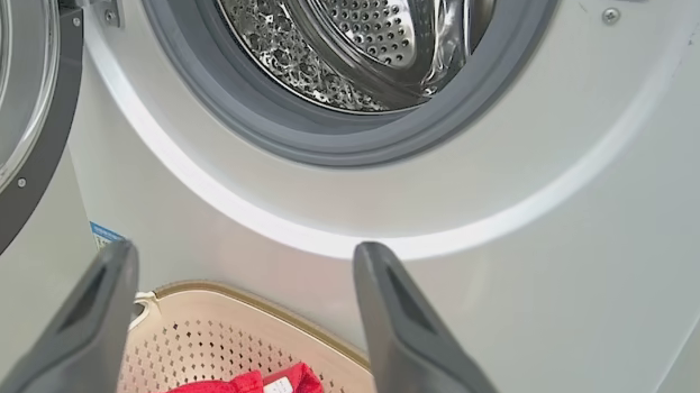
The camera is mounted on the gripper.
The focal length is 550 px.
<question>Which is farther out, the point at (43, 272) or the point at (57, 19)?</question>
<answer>The point at (43, 272)</answer>
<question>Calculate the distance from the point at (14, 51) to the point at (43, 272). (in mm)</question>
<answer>455mm</answer>
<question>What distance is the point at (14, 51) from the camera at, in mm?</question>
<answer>408mm</answer>
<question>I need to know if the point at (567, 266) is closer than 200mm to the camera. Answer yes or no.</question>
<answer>No</answer>
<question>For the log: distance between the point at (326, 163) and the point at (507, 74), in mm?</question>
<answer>147mm</answer>
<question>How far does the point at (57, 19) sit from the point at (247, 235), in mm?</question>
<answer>247mm</answer>
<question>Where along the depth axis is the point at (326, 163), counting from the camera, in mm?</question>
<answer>453mm</answer>
